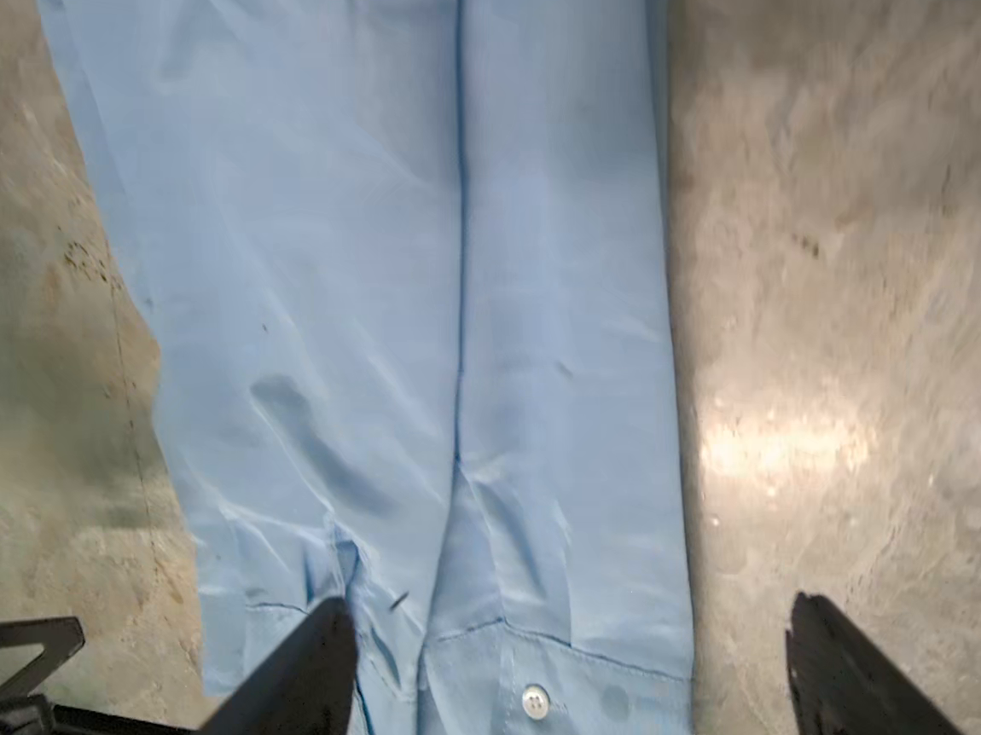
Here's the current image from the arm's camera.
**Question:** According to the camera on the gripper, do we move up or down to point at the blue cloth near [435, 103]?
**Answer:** up

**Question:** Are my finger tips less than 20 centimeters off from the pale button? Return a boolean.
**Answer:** true

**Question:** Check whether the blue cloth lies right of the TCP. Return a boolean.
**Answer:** false

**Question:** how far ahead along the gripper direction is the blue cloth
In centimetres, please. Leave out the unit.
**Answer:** 12

